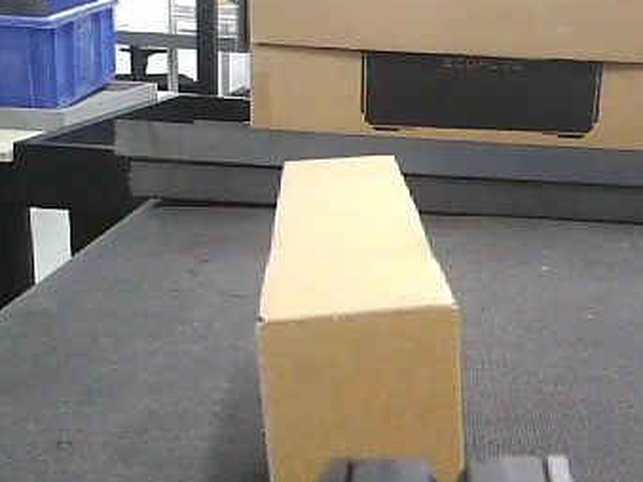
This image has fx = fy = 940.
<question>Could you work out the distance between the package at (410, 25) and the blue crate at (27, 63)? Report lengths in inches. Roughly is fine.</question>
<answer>Close to 34 inches.</answer>
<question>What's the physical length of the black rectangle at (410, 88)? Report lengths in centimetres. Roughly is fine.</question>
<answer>Around 24 centimetres, longest side.</answer>
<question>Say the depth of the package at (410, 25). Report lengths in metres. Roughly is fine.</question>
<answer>Around 0.91 metres.</answer>
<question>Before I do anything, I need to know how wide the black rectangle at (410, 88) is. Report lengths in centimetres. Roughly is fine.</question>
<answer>About 7 centimetres.</answer>
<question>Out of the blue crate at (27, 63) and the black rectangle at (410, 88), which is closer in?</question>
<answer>Going with the black rectangle.</answer>
